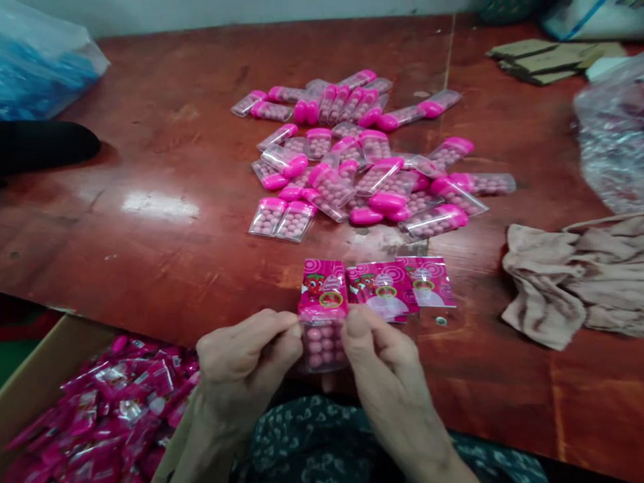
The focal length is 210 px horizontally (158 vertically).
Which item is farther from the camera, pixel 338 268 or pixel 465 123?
pixel 465 123

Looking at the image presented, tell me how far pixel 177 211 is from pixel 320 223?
0.692 feet

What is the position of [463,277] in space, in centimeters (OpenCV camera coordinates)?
(15.2, 5.2, 24.9)

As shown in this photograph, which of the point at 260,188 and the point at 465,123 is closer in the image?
the point at 260,188

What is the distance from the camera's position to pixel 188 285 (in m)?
0.243

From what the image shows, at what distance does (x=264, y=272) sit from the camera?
0.250 m

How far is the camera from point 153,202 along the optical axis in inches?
11.63

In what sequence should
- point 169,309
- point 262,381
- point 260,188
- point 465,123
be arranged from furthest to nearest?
point 465,123 → point 260,188 → point 169,309 → point 262,381

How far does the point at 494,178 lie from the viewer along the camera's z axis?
0.943ft

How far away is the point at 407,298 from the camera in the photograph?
0.739 ft

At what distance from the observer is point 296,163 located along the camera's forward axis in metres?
0.283

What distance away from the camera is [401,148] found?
12.81 inches

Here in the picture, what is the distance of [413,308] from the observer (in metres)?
0.221

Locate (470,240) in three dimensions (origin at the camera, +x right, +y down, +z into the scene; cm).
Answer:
(17.0, -0.1, 26.6)

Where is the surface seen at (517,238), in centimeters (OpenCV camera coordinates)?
(21.4, -0.5, 25.8)

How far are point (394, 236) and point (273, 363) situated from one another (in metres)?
0.213

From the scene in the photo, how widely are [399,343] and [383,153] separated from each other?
280mm

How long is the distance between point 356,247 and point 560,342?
0.209 metres

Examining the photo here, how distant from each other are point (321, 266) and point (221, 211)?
20.4cm

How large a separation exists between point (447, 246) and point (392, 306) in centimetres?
11.6

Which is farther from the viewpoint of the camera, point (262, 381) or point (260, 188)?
point (260, 188)

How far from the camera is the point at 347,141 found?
0.994ft

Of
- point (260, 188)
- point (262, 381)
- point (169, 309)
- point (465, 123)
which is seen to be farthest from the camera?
point (465, 123)
